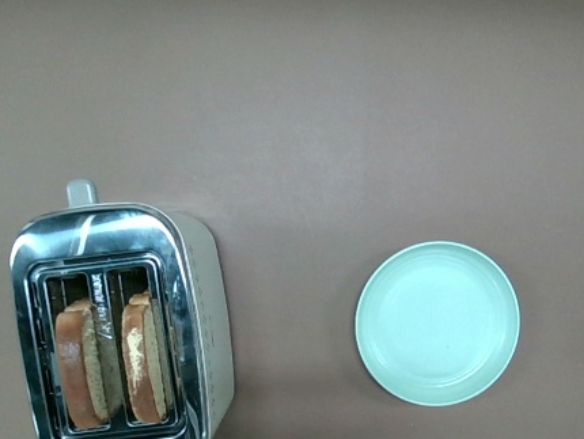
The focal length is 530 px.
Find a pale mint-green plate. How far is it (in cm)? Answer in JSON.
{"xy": [438, 321], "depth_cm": 64.3}
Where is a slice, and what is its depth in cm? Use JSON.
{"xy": [78, 358], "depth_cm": 41.3}
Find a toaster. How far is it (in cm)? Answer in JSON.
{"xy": [105, 253], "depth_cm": 44.5}
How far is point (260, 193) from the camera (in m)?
0.626
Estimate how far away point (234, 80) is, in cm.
61.3
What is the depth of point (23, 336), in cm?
45.1
